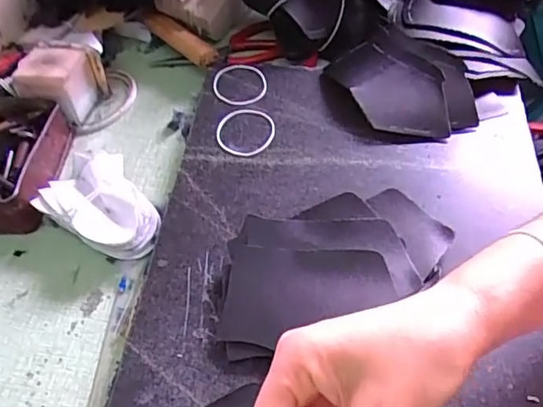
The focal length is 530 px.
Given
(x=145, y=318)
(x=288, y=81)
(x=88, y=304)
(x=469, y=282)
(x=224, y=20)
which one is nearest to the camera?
(x=469, y=282)

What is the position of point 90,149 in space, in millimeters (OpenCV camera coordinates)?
(-178, -53, 524)

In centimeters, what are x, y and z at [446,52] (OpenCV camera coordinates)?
(16.5, -14.2, 50.5)

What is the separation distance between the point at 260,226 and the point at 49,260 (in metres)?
0.183

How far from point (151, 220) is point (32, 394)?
15.1cm

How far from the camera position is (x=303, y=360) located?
234 mm

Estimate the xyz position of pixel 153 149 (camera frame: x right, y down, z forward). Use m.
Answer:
(-0.114, -0.053, 0.518)

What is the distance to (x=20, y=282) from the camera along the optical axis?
431 mm

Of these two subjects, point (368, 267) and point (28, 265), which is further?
point (28, 265)

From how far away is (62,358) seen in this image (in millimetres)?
387

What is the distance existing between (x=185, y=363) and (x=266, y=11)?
1.338 ft

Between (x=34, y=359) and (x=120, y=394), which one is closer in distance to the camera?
(x=120, y=394)

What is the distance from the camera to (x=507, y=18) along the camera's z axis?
1.874 ft

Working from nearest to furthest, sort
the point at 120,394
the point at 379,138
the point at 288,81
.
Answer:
the point at 120,394
the point at 379,138
the point at 288,81

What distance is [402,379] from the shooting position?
0.721 ft

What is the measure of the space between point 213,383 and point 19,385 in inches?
5.72

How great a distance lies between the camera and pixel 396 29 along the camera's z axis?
527 millimetres

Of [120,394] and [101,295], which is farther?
[101,295]

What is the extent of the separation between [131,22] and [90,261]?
0.323m

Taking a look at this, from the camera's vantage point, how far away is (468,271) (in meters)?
0.259

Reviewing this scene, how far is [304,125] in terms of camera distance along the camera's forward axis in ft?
1.601

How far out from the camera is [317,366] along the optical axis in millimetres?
231

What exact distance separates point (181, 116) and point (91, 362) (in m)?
0.252
